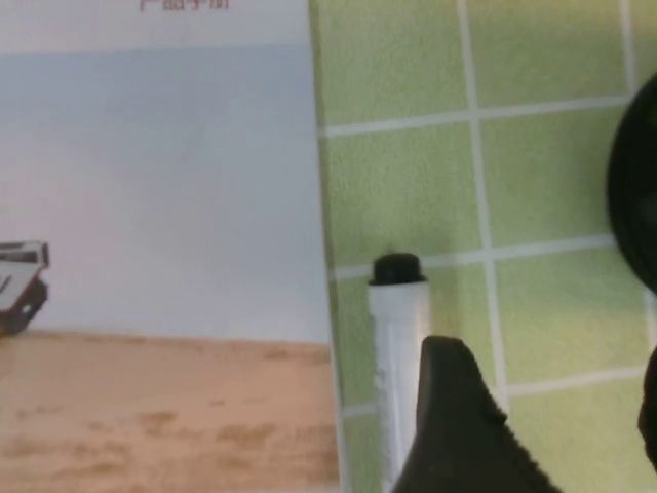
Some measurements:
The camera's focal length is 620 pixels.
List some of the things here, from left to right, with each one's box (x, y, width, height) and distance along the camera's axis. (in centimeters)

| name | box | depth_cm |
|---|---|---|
| product manual booklet | [0, 0, 341, 493] | 17.0 |
| white marker pen | [369, 254, 62, 239] | 16.3 |
| black round object | [370, 253, 56, 33] | 16.4 |
| black round object | [607, 75, 50, 218] | 17.0 |

